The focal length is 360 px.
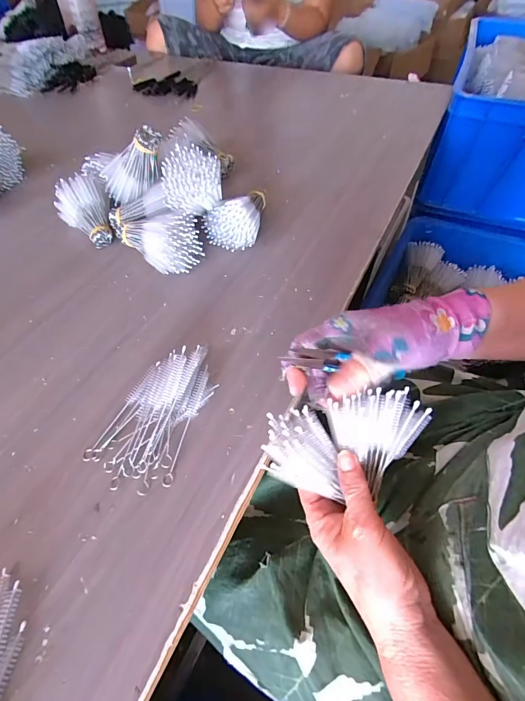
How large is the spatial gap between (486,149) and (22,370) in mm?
905

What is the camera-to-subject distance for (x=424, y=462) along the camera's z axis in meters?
0.379

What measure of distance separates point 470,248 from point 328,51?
2.264ft

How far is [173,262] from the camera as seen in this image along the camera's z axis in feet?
1.453

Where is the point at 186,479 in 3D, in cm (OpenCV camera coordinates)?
(-6.8, 11.3, 31.6)

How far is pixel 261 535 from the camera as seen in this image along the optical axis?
375mm

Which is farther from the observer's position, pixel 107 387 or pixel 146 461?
pixel 107 387

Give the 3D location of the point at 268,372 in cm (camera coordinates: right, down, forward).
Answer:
(0.5, 2.3, 38.2)

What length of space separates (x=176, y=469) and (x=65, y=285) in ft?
1.040

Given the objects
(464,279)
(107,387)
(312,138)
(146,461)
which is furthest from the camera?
(464,279)

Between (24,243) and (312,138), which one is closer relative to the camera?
(24,243)

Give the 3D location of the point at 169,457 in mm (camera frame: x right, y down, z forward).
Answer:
(-84, 93, 316)

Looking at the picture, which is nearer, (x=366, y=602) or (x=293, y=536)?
(x=366, y=602)

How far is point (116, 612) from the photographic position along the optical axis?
0.852ft

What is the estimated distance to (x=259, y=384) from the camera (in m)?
0.373

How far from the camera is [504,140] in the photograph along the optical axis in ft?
2.350

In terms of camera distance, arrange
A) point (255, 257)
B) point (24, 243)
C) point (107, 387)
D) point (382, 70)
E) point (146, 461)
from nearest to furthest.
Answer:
point (146, 461), point (107, 387), point (255, 257), point (24, 243), point (382, 70)

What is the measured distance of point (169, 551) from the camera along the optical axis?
28.2 cm

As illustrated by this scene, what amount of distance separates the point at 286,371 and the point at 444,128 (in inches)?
28.37

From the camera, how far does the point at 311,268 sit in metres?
0.481

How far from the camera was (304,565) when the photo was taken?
35.3cm

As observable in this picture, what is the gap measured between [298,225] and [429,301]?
0.293 m

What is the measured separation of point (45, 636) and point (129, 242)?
0.422 meters
